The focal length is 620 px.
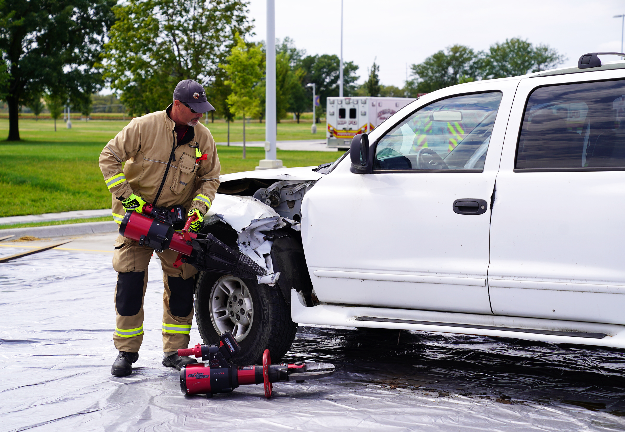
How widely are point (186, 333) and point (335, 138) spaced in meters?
28.8

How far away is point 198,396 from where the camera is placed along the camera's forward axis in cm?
386

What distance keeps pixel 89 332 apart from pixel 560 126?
381 cm

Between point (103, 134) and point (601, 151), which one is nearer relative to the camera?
point (601, 151)

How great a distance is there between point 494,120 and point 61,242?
741cm

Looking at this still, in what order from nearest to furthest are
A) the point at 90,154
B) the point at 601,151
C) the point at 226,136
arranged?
1. the point at 601,151
2. the point at 90,154
3. the point at 226,136

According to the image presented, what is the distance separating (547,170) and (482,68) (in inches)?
3199

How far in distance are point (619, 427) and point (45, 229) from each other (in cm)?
897

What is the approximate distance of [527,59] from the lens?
2916 inches

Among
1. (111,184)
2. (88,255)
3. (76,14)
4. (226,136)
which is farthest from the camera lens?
(226,136)

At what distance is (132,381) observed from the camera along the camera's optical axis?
13.4 ft

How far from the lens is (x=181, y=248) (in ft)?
13.6

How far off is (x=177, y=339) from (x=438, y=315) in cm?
189

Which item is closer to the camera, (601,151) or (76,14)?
(601,151)

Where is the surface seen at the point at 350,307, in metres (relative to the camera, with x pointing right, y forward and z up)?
(0.25, 4.03, -0.59)

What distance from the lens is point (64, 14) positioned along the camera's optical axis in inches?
1281

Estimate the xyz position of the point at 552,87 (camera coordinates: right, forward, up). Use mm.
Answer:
(1396, 3605, 749)

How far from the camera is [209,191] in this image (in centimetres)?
438

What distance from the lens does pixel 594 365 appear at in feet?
13.7

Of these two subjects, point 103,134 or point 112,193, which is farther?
point 103,134

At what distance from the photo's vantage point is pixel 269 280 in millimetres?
3996

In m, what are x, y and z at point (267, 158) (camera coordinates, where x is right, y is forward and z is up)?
(-1.17, 15.92, 1.48)

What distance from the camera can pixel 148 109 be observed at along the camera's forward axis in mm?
29234
